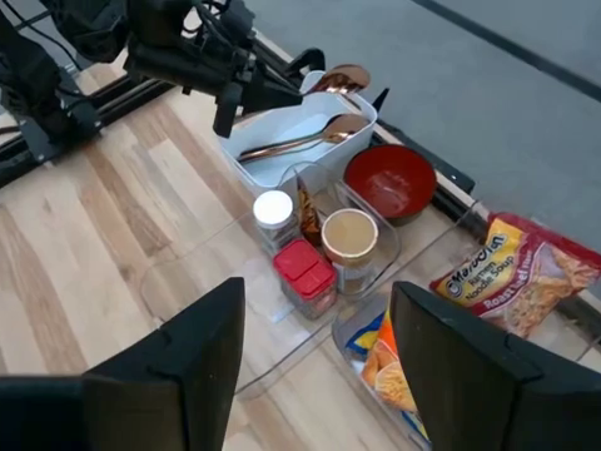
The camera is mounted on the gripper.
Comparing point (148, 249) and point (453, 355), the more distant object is point (148, 249).
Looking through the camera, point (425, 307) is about 3 in away.
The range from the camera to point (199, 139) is 27 in.
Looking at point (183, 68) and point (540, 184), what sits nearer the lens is point (183, 68).
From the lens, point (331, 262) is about 18 in away.
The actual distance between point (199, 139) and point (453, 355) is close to 26 in.
